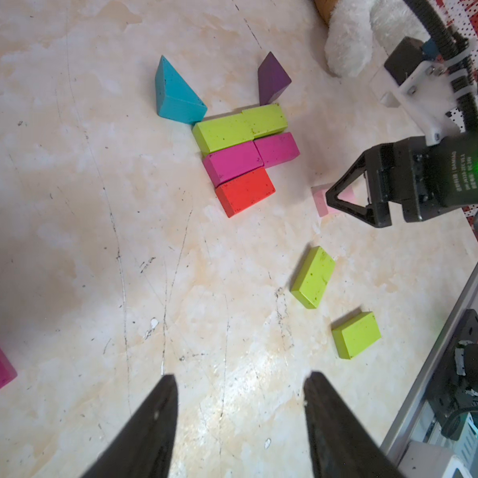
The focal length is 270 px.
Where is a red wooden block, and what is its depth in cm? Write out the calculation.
Location: (249, 188)
Endpoints: (238, 177), (252, 205)
Apparent span = √((252 - 238)² + (205 - 177)²) = 31 px
Real span ≈ 3.0 cm
Distance from the camera = focal length · real span / apparent span = 270 · 3.0 / 31 = 26.1 cm
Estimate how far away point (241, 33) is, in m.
0.343
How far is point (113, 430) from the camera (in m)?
0.186
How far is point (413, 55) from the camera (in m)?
0.227
